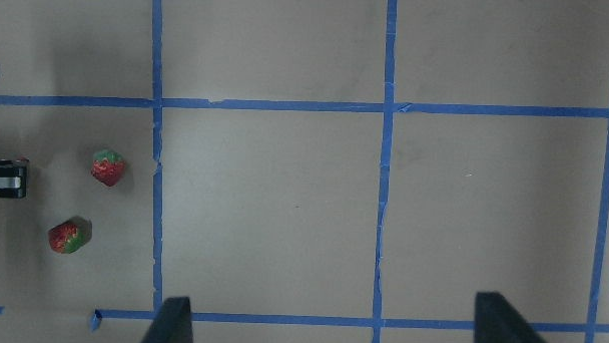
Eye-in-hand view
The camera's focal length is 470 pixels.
The side of the gripper that the strawberry located at (109, 165) is on is the left.
The remaining forward travel before the fingers are even with the strawberry located at (109, 165) is 30.9 centimetres.
